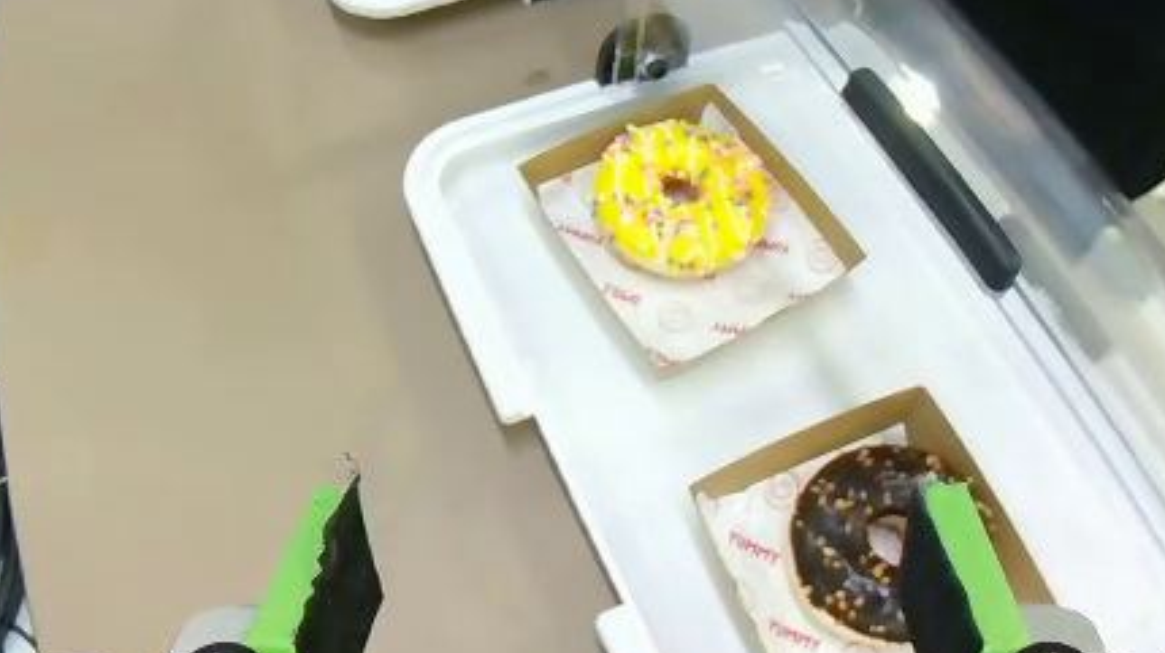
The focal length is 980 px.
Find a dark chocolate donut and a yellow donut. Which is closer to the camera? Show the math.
Dark chocolate donut: pixel (865, 486), depth ≈ 42.1 cm
Yellow donut: pixel (684, 201), depth ≈ 51.0 cm
Comparison: 42.1 < 51.0
Closer: dark chocolate donut
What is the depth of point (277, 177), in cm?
54.4
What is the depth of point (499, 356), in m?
0.457
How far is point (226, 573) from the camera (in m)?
0.413
